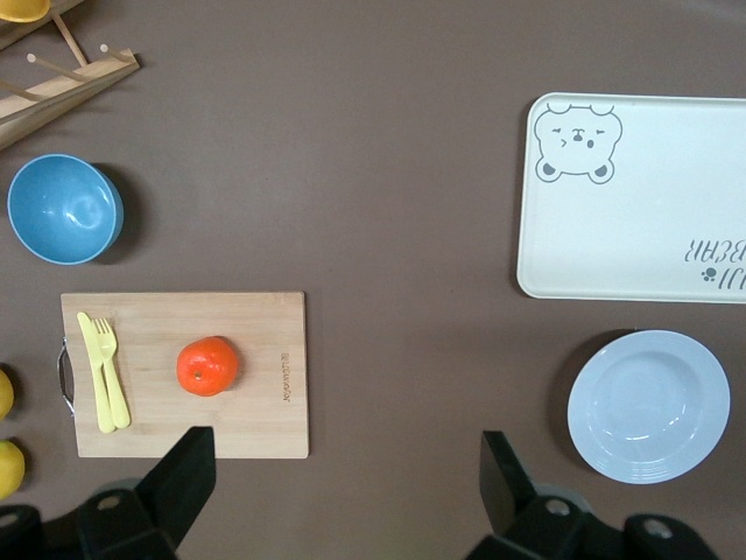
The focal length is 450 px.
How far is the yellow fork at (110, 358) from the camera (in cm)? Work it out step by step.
Physical span ≈ 15.5 cm
Edges: (102, 319), (124, 427)
Span in pixels = √((124 − 102)² + (427 − 319)²) = 110 px
Depth = focal length × physical span / span in pixels = 450 × 15.5 / 110 = 63.4 cm
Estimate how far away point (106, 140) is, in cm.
59.3
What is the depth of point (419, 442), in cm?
65.0
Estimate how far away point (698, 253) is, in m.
0.607
